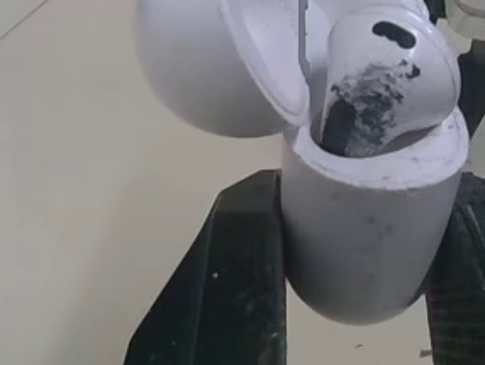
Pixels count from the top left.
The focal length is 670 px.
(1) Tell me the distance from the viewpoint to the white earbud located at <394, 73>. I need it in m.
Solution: 0.068 meters.
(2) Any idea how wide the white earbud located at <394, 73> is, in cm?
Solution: 1.4 centimeters.
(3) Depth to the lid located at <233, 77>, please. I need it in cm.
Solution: 6.1 centimeters.
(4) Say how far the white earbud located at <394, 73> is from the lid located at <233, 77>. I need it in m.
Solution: 0.017 meters.
